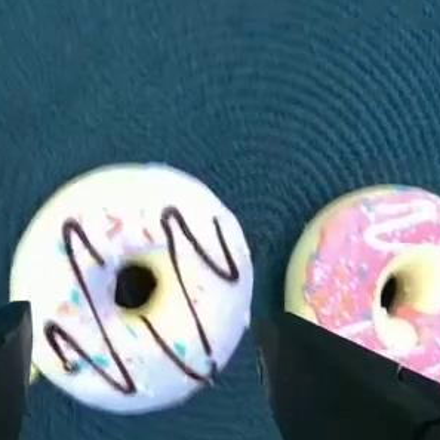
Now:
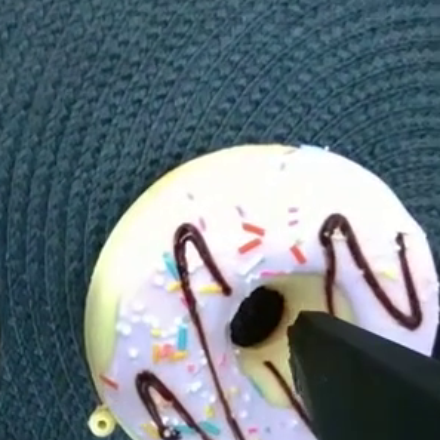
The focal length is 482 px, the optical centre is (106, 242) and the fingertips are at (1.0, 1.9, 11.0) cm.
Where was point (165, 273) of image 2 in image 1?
[58, 252]
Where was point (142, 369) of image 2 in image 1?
[48, 319]
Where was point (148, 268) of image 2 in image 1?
[47, 251]
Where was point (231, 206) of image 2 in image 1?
[100, 207]
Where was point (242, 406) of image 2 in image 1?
[120, 344]
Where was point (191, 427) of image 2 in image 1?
[86, 360]
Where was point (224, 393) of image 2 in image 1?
[107, 335]
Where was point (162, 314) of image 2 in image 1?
[59, 281]
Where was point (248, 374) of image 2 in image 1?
[125, 322]
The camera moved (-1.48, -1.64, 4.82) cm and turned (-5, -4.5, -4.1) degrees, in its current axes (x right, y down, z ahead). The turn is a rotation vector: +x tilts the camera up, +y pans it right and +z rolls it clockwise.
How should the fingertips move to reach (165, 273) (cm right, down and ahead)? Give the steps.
Same point in image 1: (58, 252)
Lens distortion: small
With the camera's turn undone = (58, 252) rotated by (5, 4.5, 4.1) degrees = (97, 208)
Disparity in x = 97 - 165 = -68 px
Pixels from centre = 97 - 106 = -9 px
Depth = (focal length × move right - pixels from centre × move ahead) / disparity = (482 × (-1.48) - (-9) × 4.82) / (-68) = (-713.36 - (-43.38)) / (-68) = -669.98 / (-68) = 9.9 cm
Right of the camera = (x - centre x) × depth / focal length = (165 - 106) × 9.9 / 482 = 1.2 cm
Down from the camera = (y - centre y) × depth / focal length = (273 - 242) × 9.9 / 482 = 0.6 cm
Offset = (right, down, depth) - fingertips = (1.2, 0.6, 9.9) - (1.0, 1.9, 11.0) = (0.2, -1.3, -1.1) cm
Between the fingers? maybe
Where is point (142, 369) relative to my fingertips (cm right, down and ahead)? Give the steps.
Same point in image 1: (48, 319)
Lens distortion: small
With the camera's turn undone = (48, 319) rotated by (5, 4.5, 4.1) degrees = (83, 273)
Disparity in y = 273 - 369 = -96 px
Pixels from centre = 273 - 242 = 31 px
Depth = (focal length × move down - pixels from centre × move ahead) / disparity = (482 × (-1.64) - 31 × 4.82) / (-96) = (-790.48 - 149.42) / (-96) = -939.9 / (-96) = 9.8 cm
Right of the camera = (x - centre x) × depth / focal length = (142 - 106) × 9.8 / 482 = 0.7 cm
Down from the camera = (y - centre y) × depth / focal length = (369 - 242) × 9.8 / 482 = 2.6 cm
Offset = (right, down, depth) - fingertips = (0.7, 2.6, 9.8) - (1.0, 1.9, 11.0) = (-0.3, 0.7, -1.2) cm
Between the fingers? yes
